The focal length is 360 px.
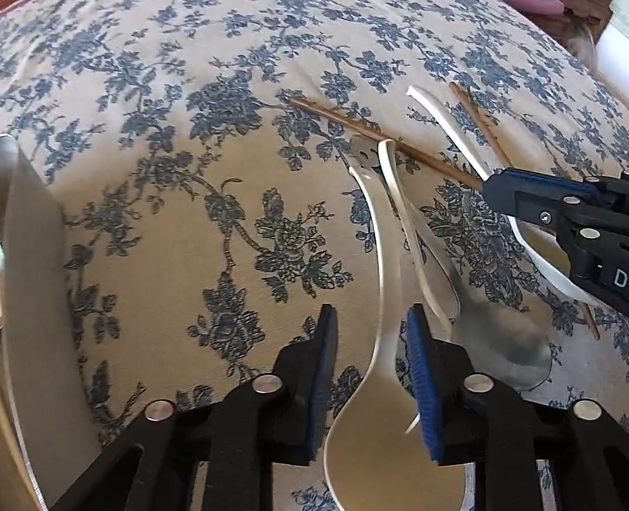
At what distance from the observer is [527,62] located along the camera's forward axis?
0.933 feet

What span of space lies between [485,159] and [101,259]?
9.10 inches

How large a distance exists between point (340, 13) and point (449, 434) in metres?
0.344

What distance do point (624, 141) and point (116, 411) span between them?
440 mm

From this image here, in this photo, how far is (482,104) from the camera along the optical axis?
9.27 inches

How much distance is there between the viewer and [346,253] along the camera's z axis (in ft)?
0.554

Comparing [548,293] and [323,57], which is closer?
[548,293]

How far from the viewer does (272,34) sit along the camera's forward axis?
0.259 m

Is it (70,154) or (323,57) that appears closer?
(70,154)

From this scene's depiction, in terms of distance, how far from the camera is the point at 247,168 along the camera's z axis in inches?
7.46

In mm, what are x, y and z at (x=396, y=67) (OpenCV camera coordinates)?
(60, -145, 247)

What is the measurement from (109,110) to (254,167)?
0.410 ft

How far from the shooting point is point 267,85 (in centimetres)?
22.5

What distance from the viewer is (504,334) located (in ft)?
0.498

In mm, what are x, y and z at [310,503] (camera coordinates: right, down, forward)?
(-6, 97, 117)

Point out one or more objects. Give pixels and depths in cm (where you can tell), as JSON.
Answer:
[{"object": "grey utensil tray", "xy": [31, 273]}, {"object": "metal spoon", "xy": [497, 331], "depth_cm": 15.3}, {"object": "white spoon", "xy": [392, 449]}]

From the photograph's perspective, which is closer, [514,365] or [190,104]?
[514,365]

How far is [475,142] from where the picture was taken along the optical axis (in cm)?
21.4
